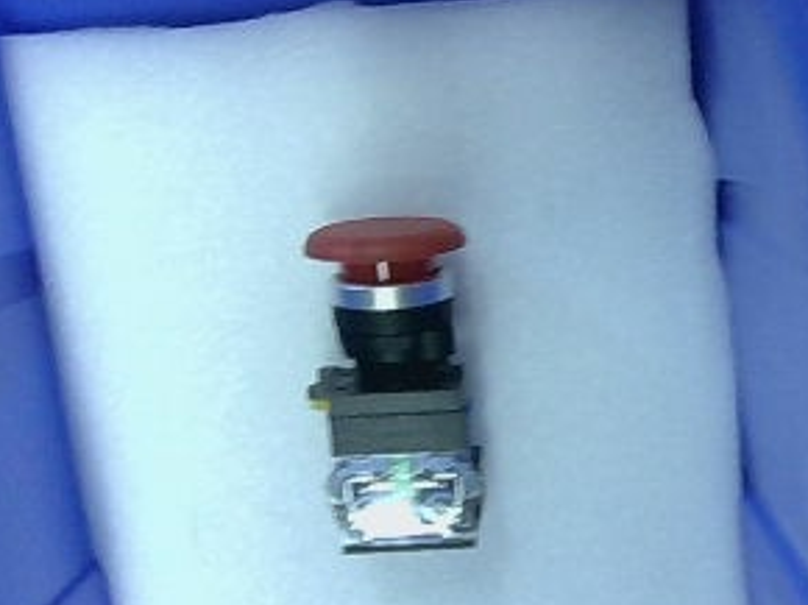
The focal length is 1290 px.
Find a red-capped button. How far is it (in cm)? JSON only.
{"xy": [397, 249], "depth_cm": 29.1}
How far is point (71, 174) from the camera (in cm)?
32.1
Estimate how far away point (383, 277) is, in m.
0.30
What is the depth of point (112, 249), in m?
0.32
